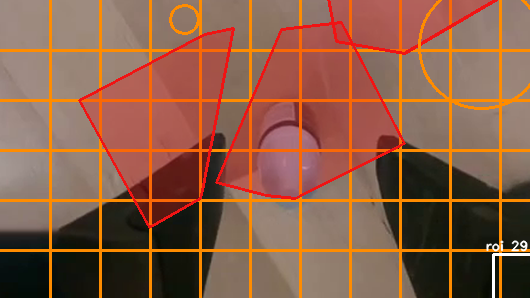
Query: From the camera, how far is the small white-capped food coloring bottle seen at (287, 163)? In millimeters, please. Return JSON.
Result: {"answer_mm": 109}
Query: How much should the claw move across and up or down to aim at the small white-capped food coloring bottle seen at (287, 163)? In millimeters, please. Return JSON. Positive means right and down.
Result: {"right_mm": -5, "down_mm": 0}
